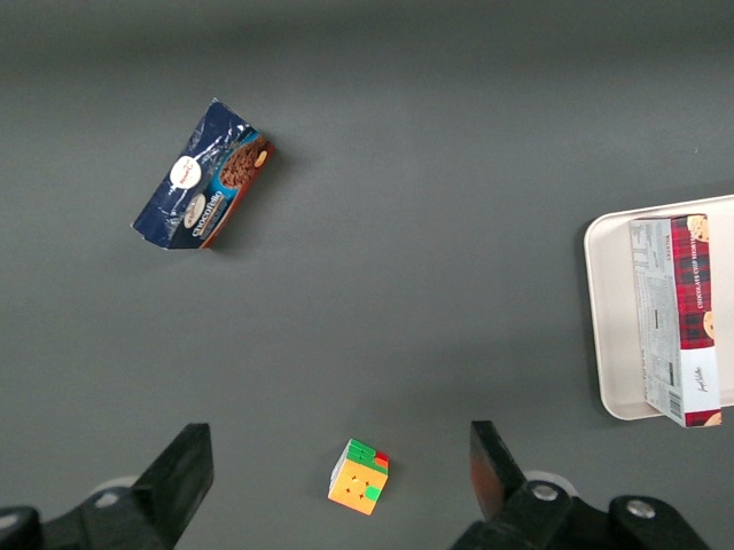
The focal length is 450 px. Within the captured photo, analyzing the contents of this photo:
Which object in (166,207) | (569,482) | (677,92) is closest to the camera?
(166,207)

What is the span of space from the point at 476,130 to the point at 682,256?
26.8cm

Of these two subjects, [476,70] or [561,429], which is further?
[561,429]

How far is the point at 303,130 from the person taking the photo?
54.7 centimetres

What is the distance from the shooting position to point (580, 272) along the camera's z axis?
1.831ft

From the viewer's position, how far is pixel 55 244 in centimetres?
56.5

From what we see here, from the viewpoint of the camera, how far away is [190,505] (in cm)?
13.2

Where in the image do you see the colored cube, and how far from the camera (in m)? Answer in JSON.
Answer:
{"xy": [359, 478], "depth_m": 0.522}

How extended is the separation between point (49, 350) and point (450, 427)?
0.533 metres

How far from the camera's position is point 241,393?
1.900ft

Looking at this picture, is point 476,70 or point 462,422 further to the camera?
point 462,422

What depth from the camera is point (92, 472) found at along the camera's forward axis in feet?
1.943

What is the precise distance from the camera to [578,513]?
100 millimetres

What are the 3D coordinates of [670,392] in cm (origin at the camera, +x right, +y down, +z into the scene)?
(35.1, 13.1, 51.7)

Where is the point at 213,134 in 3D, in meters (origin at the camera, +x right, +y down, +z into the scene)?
(-0.152, -0.142, 0.430)

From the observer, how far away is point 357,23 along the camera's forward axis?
0.535 meters

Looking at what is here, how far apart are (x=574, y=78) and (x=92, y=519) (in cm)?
61.4

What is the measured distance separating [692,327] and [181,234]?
0.558 metres
